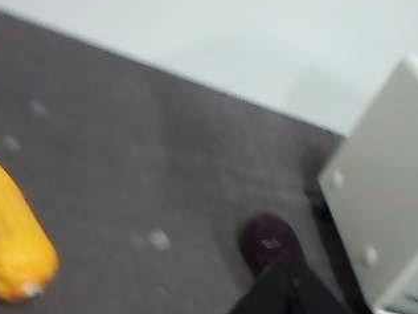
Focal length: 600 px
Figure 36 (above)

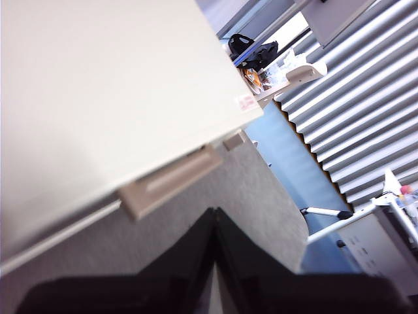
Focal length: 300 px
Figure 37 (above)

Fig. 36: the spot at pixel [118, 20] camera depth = 75.3 centimetres
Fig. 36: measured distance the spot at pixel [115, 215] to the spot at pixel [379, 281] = 23.1 centimetres
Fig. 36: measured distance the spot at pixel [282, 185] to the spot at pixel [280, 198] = 2.9 centimetres
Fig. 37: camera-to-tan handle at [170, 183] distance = 25.5 centimetres
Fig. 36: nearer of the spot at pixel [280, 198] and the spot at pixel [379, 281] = The spot at pixel [379, 281]
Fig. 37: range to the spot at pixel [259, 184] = 72.2 centimetres
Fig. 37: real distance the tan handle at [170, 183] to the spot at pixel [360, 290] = 21.2 centimetres
